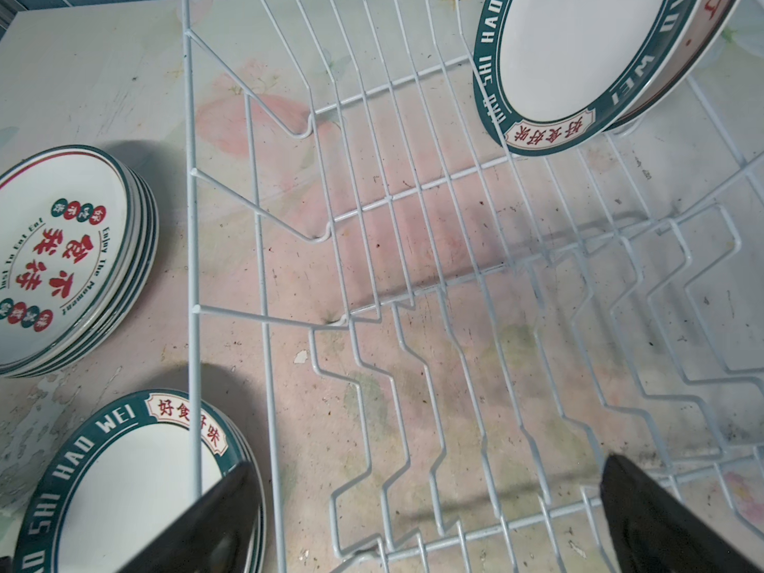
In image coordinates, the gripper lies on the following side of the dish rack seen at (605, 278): left.
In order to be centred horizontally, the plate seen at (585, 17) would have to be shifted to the left.
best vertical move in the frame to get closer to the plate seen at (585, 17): up
